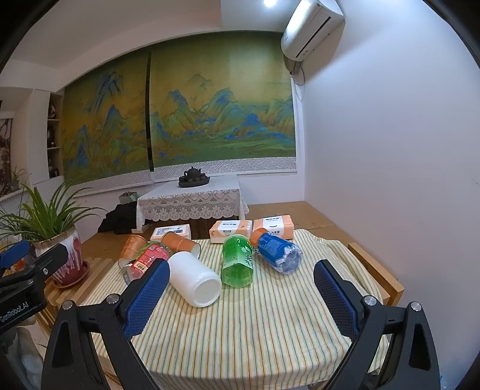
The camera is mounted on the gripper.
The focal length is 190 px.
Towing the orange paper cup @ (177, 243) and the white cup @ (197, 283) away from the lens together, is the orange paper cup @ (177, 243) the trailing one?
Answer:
No
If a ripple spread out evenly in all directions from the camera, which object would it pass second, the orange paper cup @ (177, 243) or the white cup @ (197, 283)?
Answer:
The orange paper cup
